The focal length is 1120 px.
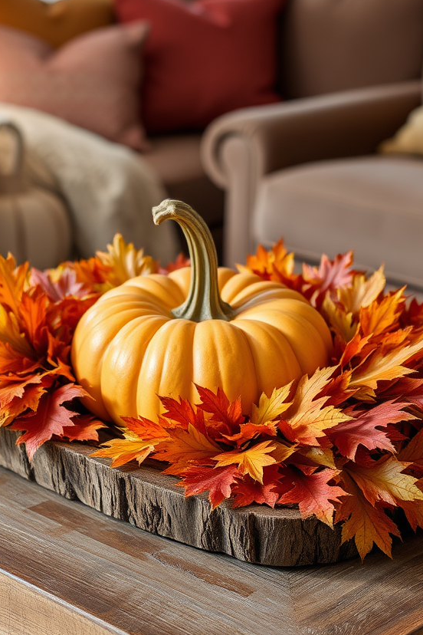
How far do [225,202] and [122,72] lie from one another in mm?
488

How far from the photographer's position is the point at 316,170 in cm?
292

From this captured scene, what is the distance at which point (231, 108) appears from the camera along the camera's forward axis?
11.6ft

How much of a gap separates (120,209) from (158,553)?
6.34 feet

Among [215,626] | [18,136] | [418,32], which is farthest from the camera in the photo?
[418,32]

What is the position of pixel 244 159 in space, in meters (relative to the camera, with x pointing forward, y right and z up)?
(3.02, 0.09, 0.42)

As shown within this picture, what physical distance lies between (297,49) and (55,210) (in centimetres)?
112

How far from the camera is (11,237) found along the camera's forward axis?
2.91m

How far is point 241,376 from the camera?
1.15 metres

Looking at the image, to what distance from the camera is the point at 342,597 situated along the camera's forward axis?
99 centimetres

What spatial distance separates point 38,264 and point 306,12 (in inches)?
51.8

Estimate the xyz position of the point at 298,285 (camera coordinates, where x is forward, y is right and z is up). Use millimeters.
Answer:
(1390, 107, 39)

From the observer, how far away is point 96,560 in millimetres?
1042

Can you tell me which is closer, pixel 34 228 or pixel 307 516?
pixel 307 516

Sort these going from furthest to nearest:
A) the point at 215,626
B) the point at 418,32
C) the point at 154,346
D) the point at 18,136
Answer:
the point at 418,32 → the point at 18,136 → the point at 154,346 → the point at 215,626

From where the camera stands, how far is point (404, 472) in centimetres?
107

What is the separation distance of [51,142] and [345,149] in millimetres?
840

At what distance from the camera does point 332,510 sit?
986 mm

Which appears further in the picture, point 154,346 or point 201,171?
point 201,171

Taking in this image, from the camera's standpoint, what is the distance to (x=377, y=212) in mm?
2719

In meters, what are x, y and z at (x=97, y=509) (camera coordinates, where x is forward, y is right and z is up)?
(1.15, -0.12, -0.20)

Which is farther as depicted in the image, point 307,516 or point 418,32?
point 418,32

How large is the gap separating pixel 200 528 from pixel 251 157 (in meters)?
2.05
